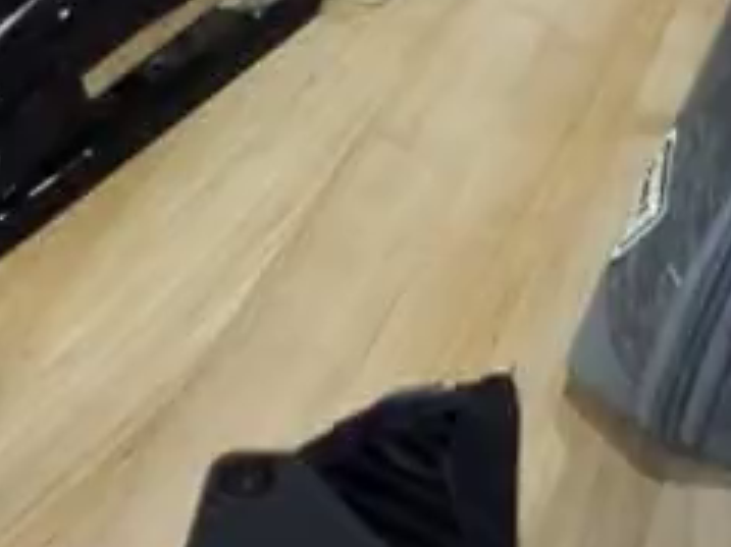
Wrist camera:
Of the spot at (475, 316) and the black stapler at (117, 41), the camera is farther from the black stapler at (117, 41).
Weighing the spot at (377, 459) against the spot at (503, 53) for camera distance, the nearer is the spot at (377, 459).
Relative to the spot at (285, 441), the spot at (114, 41) is further back by 10.2 cm.
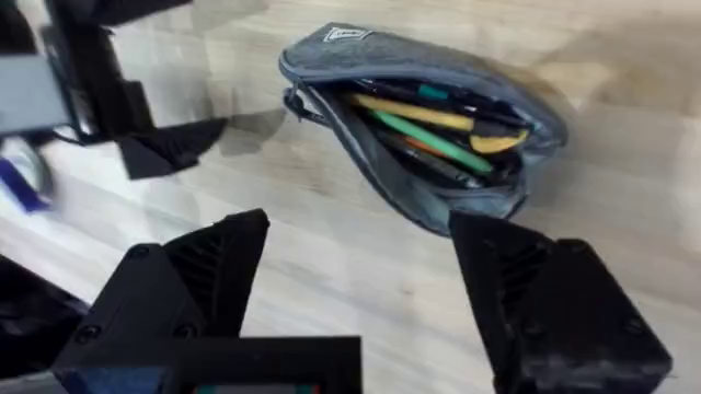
Of the bag at (362, 60) and the spot at (280, 301), the camera is farther from the spot at (280, 301).
Weighing the spot at (439, 146) against the spot at (204, 215) for camera distance, the nearer is the spot at (439, 146).
Relative to the spot at (663, 69), the spot at (436, 42) is further back by 6.2 cm.
